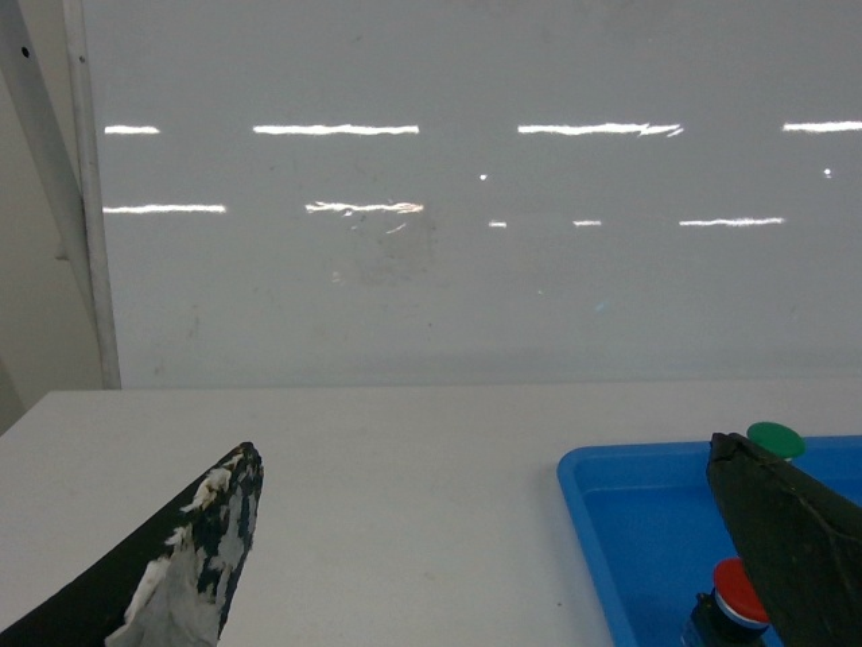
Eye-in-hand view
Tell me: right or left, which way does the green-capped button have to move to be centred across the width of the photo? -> left
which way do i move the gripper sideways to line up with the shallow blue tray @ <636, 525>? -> right
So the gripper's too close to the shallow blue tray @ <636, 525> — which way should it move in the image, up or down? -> up
